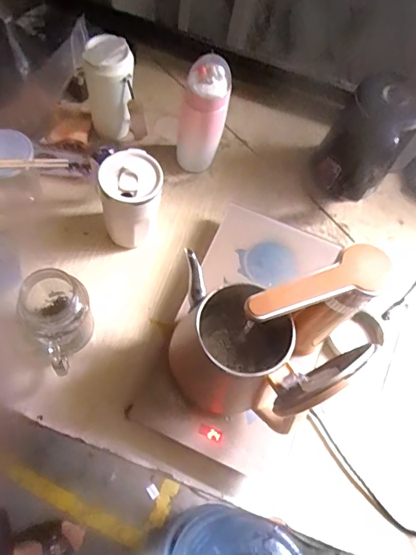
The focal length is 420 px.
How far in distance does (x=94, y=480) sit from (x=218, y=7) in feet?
4.258

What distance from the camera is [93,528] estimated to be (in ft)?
3.636

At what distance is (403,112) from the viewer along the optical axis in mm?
636

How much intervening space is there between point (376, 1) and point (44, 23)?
0.754 meters

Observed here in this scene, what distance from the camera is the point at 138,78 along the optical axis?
81.2cm

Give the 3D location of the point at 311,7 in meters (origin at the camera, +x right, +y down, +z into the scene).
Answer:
(0.237, -0.637, 1.040)

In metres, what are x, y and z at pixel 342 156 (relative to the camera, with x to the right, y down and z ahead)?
(0.213, -0.195, 0.720)

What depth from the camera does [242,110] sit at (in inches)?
32.27

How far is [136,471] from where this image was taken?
117.2 centimetres

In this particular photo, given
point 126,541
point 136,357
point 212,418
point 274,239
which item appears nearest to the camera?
point 212,418

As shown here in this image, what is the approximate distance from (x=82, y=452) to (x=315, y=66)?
1.223 metres

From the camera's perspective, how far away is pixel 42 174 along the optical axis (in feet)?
2.301

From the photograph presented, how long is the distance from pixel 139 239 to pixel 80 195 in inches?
5.52

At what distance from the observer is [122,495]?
3.773 ft

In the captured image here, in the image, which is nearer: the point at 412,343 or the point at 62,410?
the point at 62,410

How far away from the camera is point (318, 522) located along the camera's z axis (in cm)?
54.3

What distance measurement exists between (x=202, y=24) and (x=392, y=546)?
3.827ft

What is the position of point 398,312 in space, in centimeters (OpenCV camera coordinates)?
(28.8, 5.5, 69.3)

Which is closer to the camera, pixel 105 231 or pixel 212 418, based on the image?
pixel 212 418

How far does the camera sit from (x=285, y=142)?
0.828 m

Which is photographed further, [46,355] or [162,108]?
[162,108]

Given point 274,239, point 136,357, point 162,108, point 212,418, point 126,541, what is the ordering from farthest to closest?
point 126,541 > point 162,108 > point 274,239 > point 136,357 > point 212,418

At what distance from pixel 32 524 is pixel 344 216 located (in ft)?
3.554
